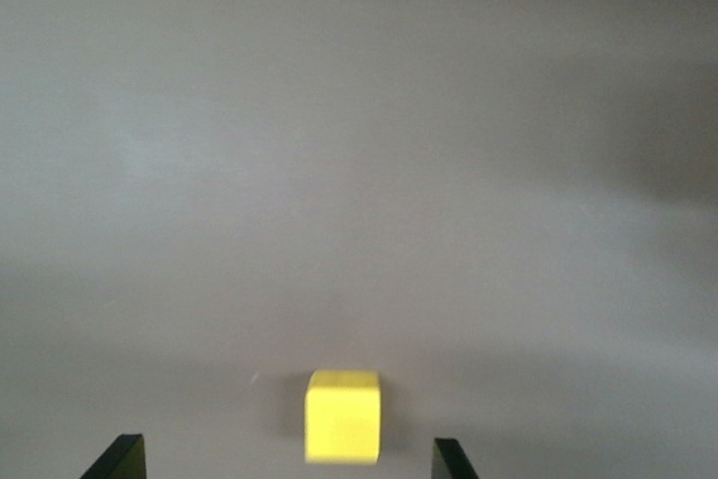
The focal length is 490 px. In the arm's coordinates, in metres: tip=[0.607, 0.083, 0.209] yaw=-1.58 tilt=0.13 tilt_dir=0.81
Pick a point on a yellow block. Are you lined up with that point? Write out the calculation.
Yellow block: pixel (343, 397)
Going straight down, the gripper lands at: (335, 341)
Offset right in the image ~ 0.008 m
Offset up in the image ~ -0.028 m
Image right, in the arm's axes = (cos(yaw), sin(yaw)) = (cos(-1.58), sin(-1.58)) = (-0.009, -1.000)
Image up, in the arm's axes = (-sin(yaw), cos(yaw)) = (1.000, -0.009)
Move = offset right * image right + offset up * image up = 0.008 * (-0.009, -1.000) + (-0.028) * (1.000, -0.009) = (-0.028, -0.008) m
New position = tip + move = (0.607, 0.083) + (-0.028, -0.008) = (0.579, 0.075) m
Distance to move = sqrt((-0.028)**2 + (-0.008)**2) = 0.029 m
Lined up (within 0.02 m)? 0.029 >= 0.02, so no
